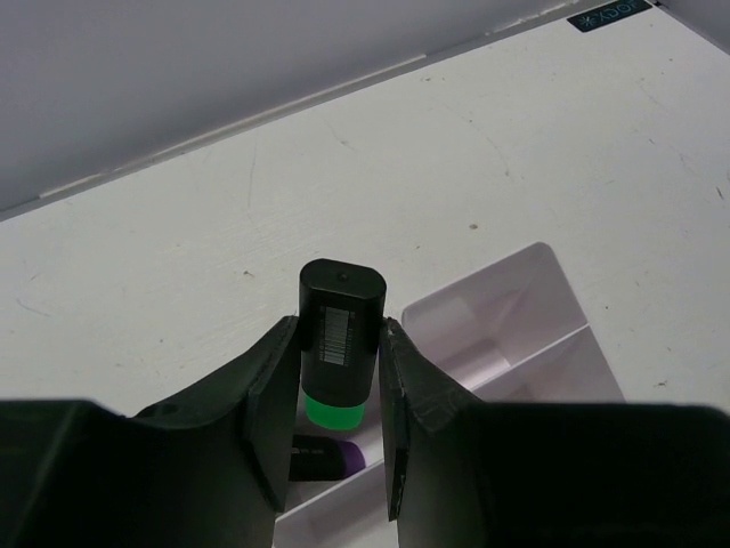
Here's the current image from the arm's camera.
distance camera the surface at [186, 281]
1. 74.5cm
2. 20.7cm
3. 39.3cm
3. 39.3cm
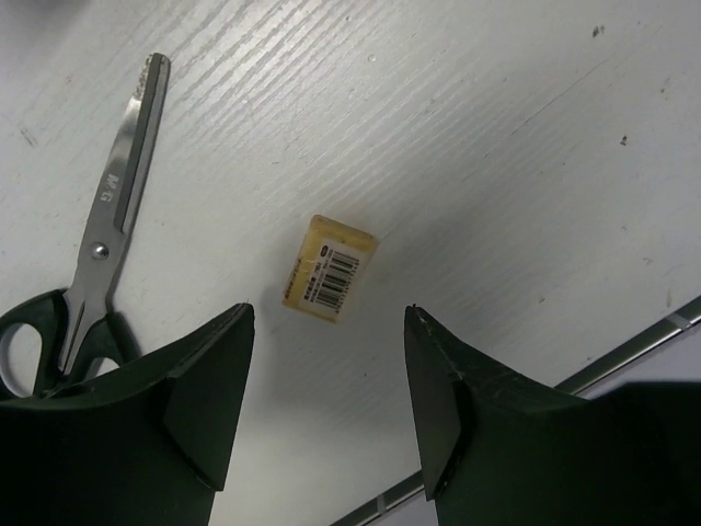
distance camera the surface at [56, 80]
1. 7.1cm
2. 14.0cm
2. 14.0cm
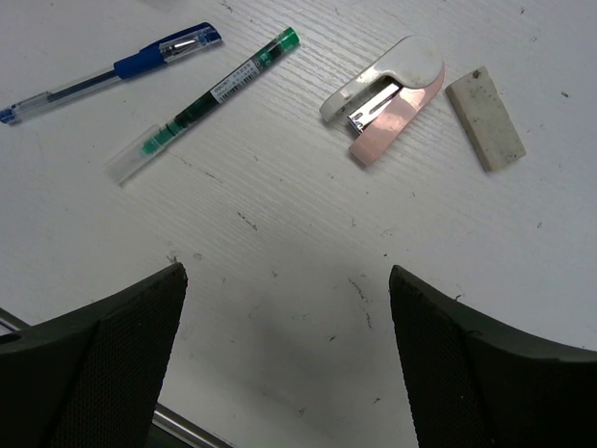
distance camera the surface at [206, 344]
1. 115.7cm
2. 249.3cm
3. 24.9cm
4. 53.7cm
3. 24.9cm
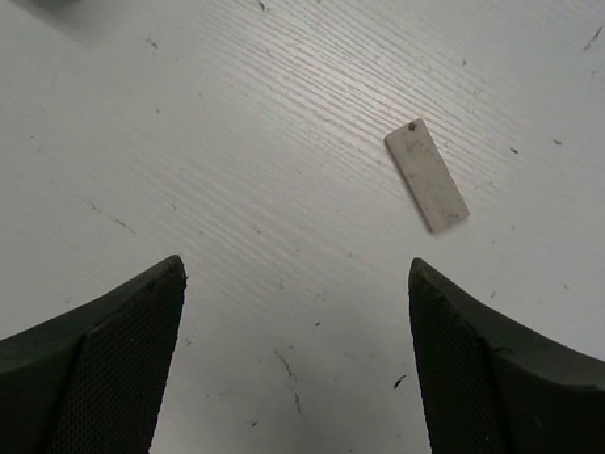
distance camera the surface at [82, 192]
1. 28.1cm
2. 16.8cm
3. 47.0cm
1. 28.1cm
